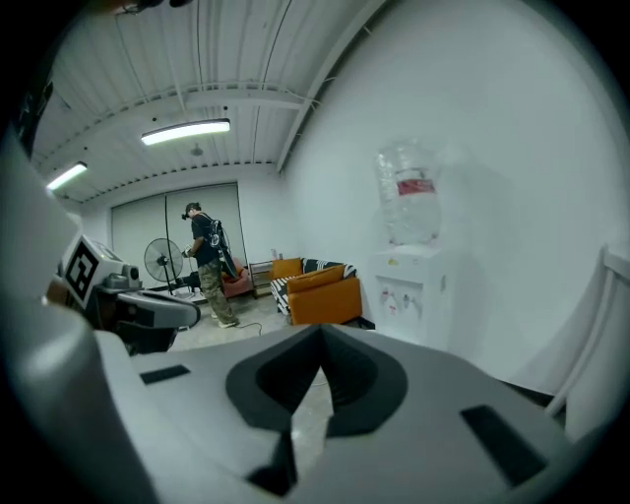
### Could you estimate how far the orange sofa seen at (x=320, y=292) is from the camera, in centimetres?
122.7 cm.

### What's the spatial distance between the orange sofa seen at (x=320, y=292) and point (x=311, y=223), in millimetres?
1242 mm.

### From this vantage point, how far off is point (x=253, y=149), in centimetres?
249.8 cm.

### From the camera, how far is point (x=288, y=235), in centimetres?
329.8 cm.

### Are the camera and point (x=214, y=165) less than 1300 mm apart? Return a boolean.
False

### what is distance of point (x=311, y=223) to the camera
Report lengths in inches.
86.6 in.

